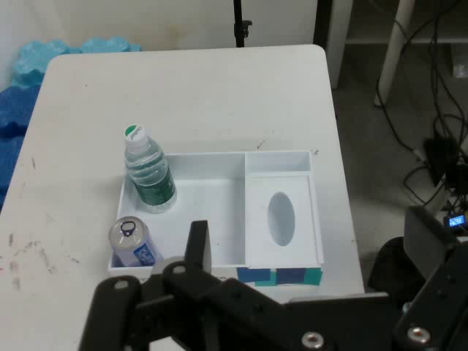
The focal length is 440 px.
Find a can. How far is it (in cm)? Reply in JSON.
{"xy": [134, 243], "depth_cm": 57.0}
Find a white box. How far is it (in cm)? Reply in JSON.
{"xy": [219, 164], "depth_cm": 72.6}
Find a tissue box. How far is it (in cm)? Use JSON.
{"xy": [281, 219], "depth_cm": 64.4}
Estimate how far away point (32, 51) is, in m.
1.091
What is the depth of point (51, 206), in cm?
76.1
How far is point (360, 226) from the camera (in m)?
1.392
